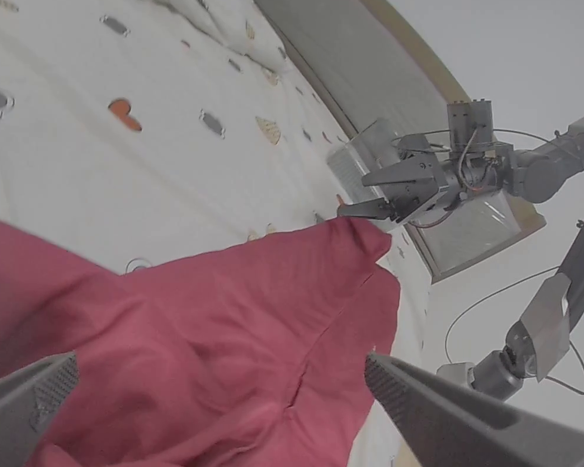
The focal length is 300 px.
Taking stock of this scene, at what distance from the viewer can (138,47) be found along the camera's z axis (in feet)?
1.06

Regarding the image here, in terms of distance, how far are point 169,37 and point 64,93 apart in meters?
0.28

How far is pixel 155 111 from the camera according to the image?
292mm

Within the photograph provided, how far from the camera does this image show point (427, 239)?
1.04 meters

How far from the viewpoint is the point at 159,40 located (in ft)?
1.22

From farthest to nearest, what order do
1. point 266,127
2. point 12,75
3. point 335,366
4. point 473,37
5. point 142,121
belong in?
point 473,37, point 266,127, point 335,366, point 142,121, point 12,75

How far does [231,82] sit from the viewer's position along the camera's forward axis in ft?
1.61

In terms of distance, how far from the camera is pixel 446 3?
0.93 m

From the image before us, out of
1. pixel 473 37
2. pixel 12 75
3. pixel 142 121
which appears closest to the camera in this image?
pixel 12 75

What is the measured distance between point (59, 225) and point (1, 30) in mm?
212

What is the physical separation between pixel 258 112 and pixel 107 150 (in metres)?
0.34

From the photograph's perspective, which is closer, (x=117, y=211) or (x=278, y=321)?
(x=117, y=211)

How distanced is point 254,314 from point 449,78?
42.69 inches

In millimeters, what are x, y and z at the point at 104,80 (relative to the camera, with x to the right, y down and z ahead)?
(-186, -158, 248)

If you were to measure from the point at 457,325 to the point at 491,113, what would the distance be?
1.788ft

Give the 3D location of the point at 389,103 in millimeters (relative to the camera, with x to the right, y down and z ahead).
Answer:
(342, -428, 984)

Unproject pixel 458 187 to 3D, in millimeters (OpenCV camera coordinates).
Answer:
(194, -49, 341)

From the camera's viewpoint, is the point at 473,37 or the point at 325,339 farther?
the point at 473,37

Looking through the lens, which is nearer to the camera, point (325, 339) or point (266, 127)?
point (325, 339)

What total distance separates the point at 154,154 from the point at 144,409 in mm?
217

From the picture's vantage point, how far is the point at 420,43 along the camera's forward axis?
949mm

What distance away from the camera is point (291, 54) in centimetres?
107.6

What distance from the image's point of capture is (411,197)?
0.34 m
